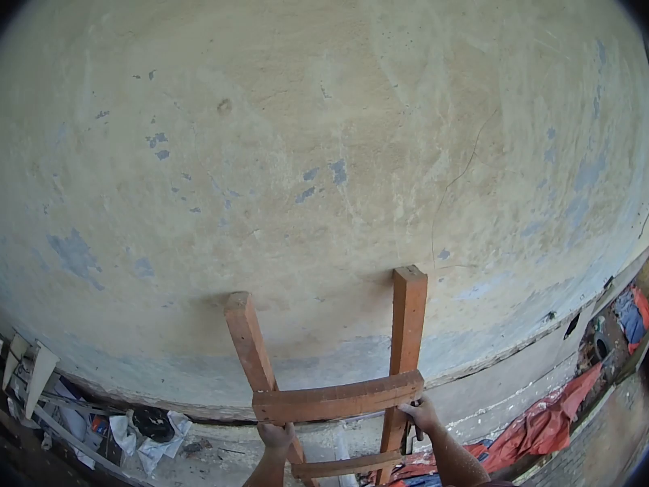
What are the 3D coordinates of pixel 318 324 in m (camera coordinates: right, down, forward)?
(-0.012, 0.174, 0.521)

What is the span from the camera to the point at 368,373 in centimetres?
85.3

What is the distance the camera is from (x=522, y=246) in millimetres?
447

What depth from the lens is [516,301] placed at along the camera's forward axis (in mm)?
670

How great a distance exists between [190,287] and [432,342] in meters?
0.74

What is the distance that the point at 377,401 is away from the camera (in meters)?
0.40

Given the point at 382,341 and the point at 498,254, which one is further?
the point at 382,341

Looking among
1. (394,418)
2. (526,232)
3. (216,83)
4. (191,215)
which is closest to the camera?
(216,83)

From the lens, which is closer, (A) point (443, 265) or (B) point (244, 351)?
(B) point (244, 351)

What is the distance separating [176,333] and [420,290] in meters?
0.56

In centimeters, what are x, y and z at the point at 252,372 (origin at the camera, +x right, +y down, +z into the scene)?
(-12.9, 22.9, 38.9)

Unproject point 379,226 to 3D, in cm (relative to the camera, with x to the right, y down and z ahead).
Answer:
(8.1, -2.6, 35.9)

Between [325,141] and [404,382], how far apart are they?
433 mm

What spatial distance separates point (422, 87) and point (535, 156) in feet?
0.88

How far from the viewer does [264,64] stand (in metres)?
0.20

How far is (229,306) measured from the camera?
368 mm

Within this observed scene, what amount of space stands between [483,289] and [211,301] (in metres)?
0.63

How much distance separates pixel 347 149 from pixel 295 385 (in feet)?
3.00

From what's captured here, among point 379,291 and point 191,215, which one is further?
point 379,291

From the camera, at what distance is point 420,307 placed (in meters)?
0.39

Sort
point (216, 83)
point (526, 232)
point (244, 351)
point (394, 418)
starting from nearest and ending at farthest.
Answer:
1. point (216, 83)
2. point (244, 351)
3. point (526, 232)
4. point (394, 418)

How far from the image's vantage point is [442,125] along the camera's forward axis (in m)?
0.27

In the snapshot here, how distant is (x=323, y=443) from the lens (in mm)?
1190
